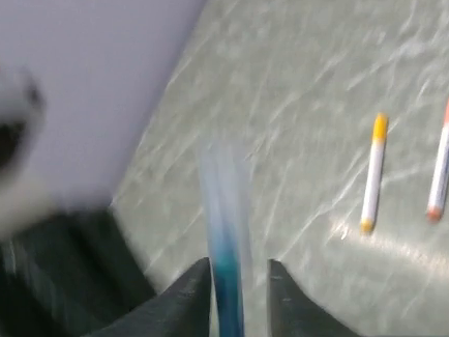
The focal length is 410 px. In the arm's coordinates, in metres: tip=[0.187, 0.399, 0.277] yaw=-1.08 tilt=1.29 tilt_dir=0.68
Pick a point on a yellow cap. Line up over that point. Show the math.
Yellow cap: pixel (380, 134)
Going straight down, the gripper lands at: (238, 271)
Offset right in the picture ≈ -0.004 m
Offset up in the picture ≈ 0.197 m
Picture right, in the arm's axes = (cos(yaw), sin(yaw)) = (cos(-1.08), sin(-1.08)) = (0.471, -0.882)
Picture up, in the arm's axes = (-sin(yaw), cos(yaw)) = (0.882, 0.471)
Move = offset right × picture right + offset up × picture up = -0.004 × (0.471, -0.882) + 0.197 × (0.882, 0.471) = (0.172, 0.096) m
Target = tip + move = (0.187, 0.399) + (0.172, 0.096) = (0.359, 0.495) m
Length of the move = √(0.172² + 0.096²) = 0.197 m
Lined up before moving (within 0.02 m)? 0.197 ≥ 0.02, so no
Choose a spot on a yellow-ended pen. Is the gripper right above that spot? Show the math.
Yellow-ended pen: pixel (370, 202)
Going straight down, the gripper lands at: (238, 271)
Offset right in the picture ≈ -0.020 m, ignoring height (the point only appears right of the landing spot because of the viewpoint)
Offset up in the picture ≈ 0.124 m
Picture right, in the arm's axes = (cos(yaw), sin(yaw)) = (cos(-1.08), sin(-1.08)) = (0.471, -0.882)
Picture up, in the arm's axes = (-sin(yaw), cos(yaw)) = (0.882, 0.471)
Move = offset right × picture right + offset up × picture up = -0.020 × (0.471, -0.882) + 0.124 × (0.882, 0.471) = (0.100, 0.076) m
Target = tip + move = (0.187, 0.399) + (0.100, 0.076) = (0.287, 0.475) m
Length of the move = √(0.100² + 0.076²) = 0.126 m
Lined up (within 0.02 m)? 0.126 ≥ 0.02, so no
